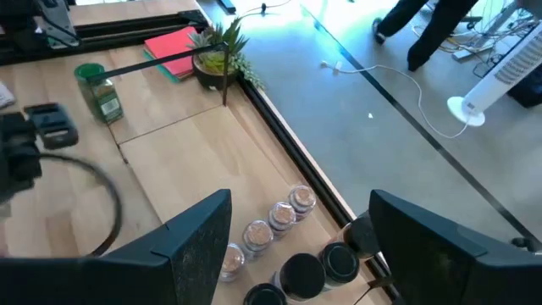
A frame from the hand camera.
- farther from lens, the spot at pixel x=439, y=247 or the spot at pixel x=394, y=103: The spot at pixel x=394, y=103.
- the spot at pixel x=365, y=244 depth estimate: 0.31 m.
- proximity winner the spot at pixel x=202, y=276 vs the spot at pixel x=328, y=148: The spot at pixel x=202, y=276.
